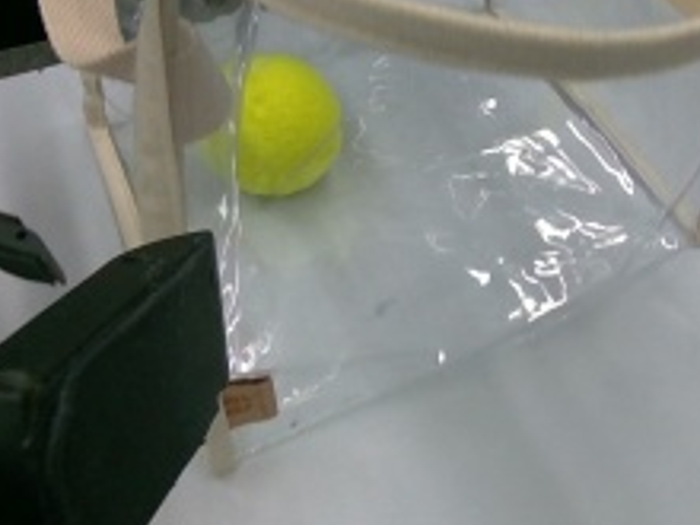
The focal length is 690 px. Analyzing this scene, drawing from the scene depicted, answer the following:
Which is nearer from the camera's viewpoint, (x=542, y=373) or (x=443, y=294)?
(x=542, y=373)

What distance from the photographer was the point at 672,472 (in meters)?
0.266

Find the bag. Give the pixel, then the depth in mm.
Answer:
(475, 205), 345 mm

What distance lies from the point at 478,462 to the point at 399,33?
0.210 m

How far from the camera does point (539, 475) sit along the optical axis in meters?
0.273

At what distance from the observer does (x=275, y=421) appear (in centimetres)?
29.8

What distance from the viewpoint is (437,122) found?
37.6cm

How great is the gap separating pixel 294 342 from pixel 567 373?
120 mm

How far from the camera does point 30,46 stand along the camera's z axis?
4.197 ft

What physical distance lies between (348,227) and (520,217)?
8.5 cm

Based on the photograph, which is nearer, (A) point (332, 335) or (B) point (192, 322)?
(B) point (192, 322)

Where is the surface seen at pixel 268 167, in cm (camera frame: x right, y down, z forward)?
(-3.7, -4.6, 33.8)

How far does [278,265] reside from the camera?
1.107ft

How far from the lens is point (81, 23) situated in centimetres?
23.2

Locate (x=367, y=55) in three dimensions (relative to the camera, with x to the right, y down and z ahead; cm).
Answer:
(1.1, -12.3, 40.8)

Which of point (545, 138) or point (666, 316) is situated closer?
point (666, 316)

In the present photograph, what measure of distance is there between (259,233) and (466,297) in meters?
0.105

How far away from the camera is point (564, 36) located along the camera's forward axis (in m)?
0.105
